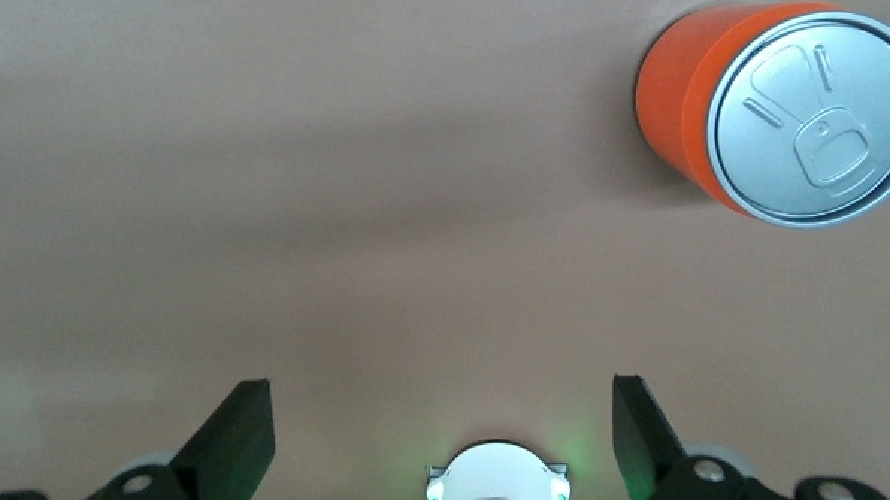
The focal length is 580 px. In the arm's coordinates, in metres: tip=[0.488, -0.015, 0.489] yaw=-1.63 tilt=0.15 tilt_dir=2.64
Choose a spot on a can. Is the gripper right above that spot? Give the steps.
Can: at (792, 106)
Spot straight below the gripper: (494, 121)
Error right in the picture ≈ 0.224 m
Error up in the picture ≈ 0.040 m
Picture right, in the arm's axes = (cos(yaw), sin(yaw)) = (cos(-1.63), sin(-1.63)) = (-0.059, -0.998)
Picture up, in the arm's axes = (-sin(yaw), cos(yaw)) = (0.998, -0.059)
Move = error right × picture right + error up × picture up = 0.224 × (-0.059, -0.998) + 0.040 × (0.998, -0.059) = (0.027, -0.226) m
Goal = tip + move = (0.488, -0.015) + (0.027, -0.226) = (0.515, -0.241) m
Length of the move = √(0.027² + (-0.226)²) = 0.228 m
Lined up (within 0.02 m)? 0.228 ≥ 0.02, so no
